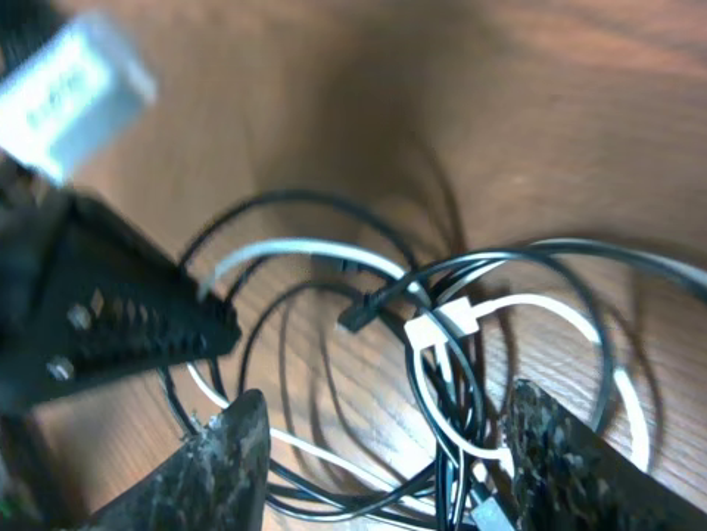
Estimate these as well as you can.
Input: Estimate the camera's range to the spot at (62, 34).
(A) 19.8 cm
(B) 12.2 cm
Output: (B)
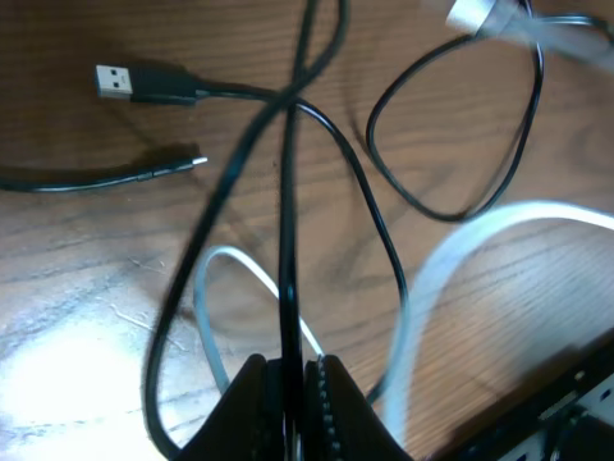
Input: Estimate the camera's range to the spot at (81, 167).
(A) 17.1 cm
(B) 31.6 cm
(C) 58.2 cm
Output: (A)
